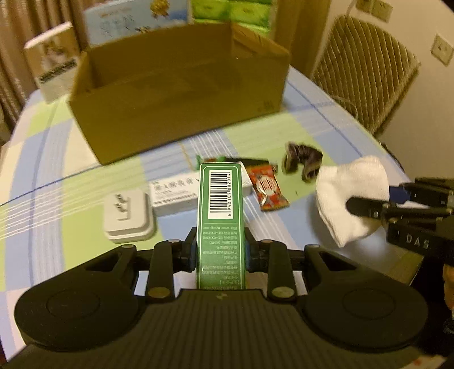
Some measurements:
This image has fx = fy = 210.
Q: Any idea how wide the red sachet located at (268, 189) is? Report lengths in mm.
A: 33
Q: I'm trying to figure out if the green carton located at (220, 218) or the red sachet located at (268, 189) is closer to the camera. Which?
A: green carton
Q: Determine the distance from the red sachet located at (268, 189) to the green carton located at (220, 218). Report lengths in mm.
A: 161
